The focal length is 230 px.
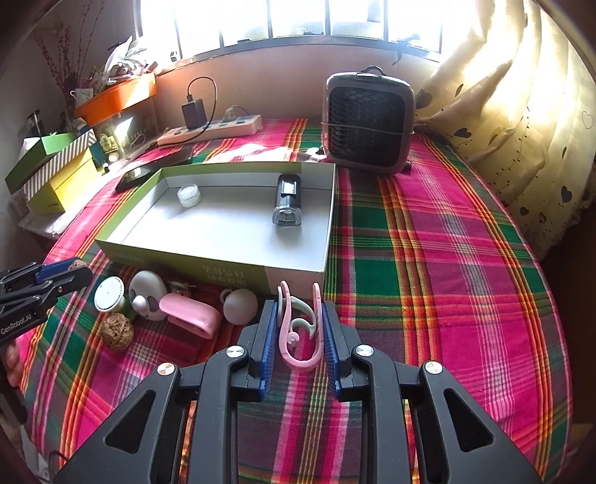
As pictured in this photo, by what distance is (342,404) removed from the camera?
0.12 meters

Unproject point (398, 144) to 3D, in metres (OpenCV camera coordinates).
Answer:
(0.124, -0.128, 0.238)

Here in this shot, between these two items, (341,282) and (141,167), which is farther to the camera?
(141,167)

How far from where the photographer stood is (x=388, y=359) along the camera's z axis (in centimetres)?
7.3

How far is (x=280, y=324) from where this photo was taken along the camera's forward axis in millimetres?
113

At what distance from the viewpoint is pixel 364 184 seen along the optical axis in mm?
271

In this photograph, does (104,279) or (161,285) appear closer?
(161,285)

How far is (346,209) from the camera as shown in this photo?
0.24m

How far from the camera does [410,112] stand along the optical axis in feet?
0.69

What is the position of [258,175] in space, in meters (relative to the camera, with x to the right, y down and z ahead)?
(-0.045, -0.088, 0.260)

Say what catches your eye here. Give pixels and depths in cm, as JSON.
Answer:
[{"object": "pink clip", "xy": [192, 315], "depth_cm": 13.9}, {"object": "panda-faced toy", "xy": [149, 298], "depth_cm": 14.9}, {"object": "white ball", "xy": [240, 305], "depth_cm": 14.4}]

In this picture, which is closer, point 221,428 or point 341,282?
point 221,428

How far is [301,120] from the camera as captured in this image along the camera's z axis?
1.567 ft

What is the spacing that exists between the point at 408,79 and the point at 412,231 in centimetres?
44.2

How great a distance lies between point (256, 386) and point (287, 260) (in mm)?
133

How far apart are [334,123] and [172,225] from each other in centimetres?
23.1

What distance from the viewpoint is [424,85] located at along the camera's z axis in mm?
345

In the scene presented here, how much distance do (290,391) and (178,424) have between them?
0.09 m
